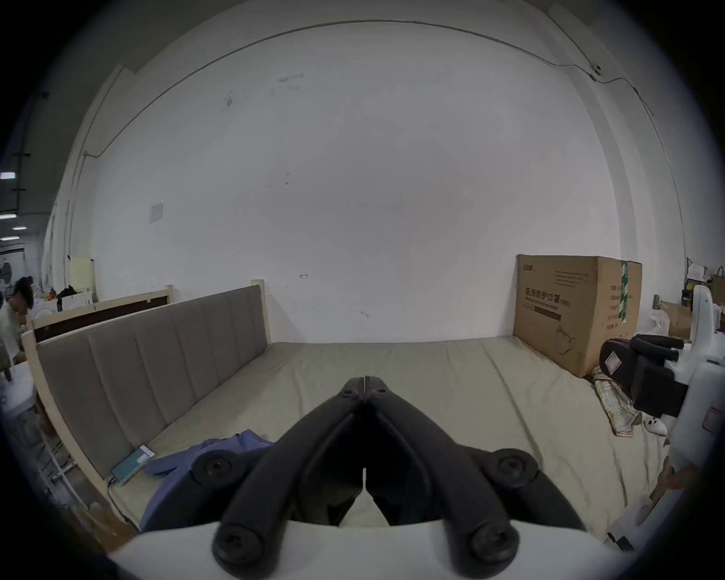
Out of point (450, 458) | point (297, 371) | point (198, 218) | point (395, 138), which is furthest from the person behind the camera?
point (198, 218)

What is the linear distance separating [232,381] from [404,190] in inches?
48.60

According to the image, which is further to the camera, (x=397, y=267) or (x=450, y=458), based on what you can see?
(x=397, y=267)

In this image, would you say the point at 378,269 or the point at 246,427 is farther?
the point at 378,269

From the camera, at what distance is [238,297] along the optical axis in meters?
0.907

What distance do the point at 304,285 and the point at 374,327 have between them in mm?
452

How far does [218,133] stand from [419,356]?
197.0cm

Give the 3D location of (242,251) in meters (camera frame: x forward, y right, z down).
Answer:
(1.157, -0.724, -0.240)

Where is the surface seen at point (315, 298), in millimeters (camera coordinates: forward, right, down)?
(1165, -261, 41)

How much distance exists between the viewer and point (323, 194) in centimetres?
108.5

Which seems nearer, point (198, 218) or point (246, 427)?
point (246, 427)

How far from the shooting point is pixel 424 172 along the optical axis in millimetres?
1032

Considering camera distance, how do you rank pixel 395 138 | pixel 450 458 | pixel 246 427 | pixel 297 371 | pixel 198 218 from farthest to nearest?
pixel 198 218 > pixel 395 138 > pixel 297 371 > pixel 246 427 > pixel 450 458

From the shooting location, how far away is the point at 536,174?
37.35 inches

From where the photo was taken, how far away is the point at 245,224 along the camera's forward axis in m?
1.132

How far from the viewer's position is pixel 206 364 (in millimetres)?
641

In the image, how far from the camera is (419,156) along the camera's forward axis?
40.08 inches

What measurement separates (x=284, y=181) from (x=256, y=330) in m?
0.849

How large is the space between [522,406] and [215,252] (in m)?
1.721

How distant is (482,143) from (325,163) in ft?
3.143

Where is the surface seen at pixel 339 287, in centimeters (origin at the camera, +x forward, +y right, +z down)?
(114.9, -12.7, -1.6)

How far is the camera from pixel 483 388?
637 mm

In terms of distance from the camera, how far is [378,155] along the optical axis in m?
1.033
